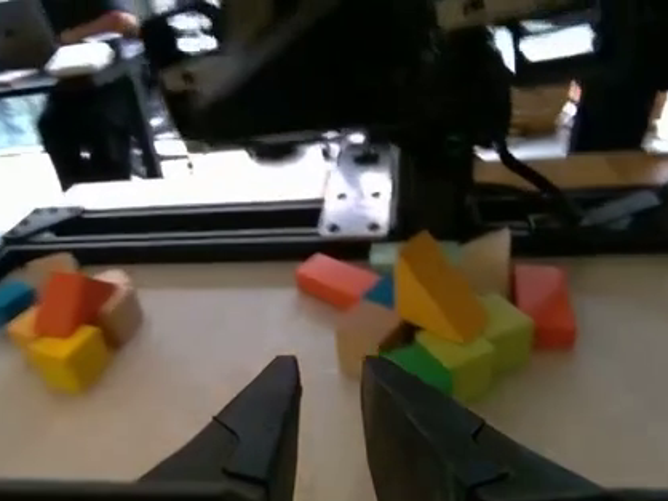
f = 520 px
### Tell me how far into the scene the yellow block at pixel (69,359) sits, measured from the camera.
Looks like 30.9 centimeters.

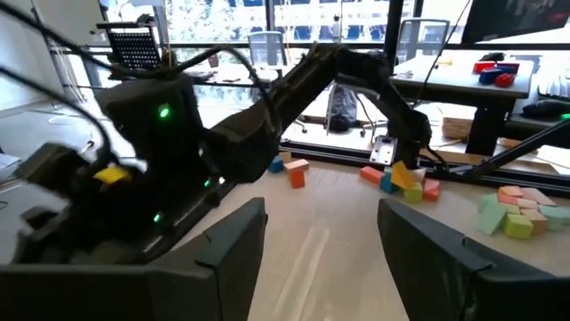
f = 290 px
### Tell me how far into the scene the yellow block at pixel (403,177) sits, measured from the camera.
Looks like 59.6 centimeters.

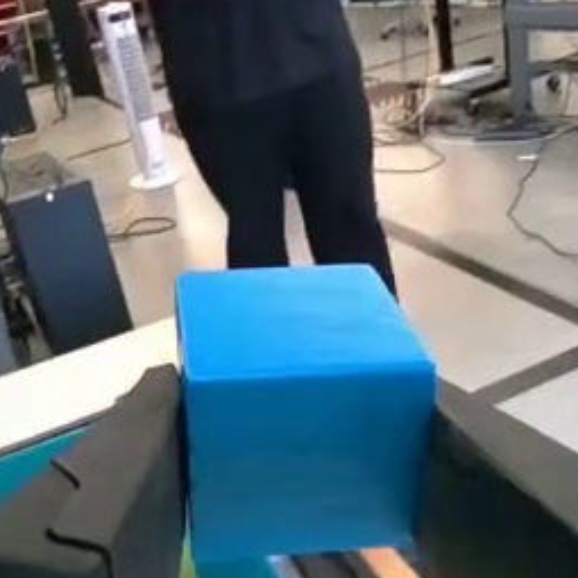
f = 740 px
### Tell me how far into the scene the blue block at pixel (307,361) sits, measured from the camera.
Looks like 8.6 centimeters.

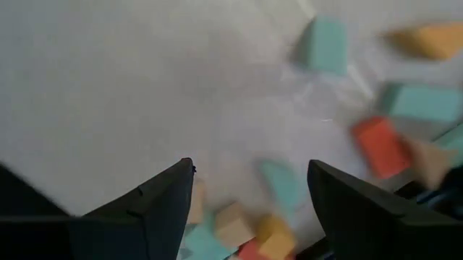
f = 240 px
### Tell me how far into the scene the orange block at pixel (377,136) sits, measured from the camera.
Looks like 22.5 centimeters.

